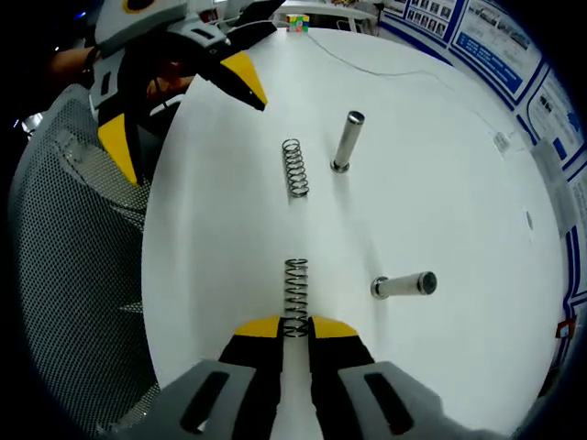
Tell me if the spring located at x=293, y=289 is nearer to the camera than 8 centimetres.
No.
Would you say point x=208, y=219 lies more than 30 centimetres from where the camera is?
No.
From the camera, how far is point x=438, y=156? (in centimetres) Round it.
About 18 centimetres.
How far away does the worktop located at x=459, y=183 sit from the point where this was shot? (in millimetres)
That's 164 millimetres.
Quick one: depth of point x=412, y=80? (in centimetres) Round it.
Close to 25 centimetres.
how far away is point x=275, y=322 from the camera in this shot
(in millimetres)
98 millimetres.
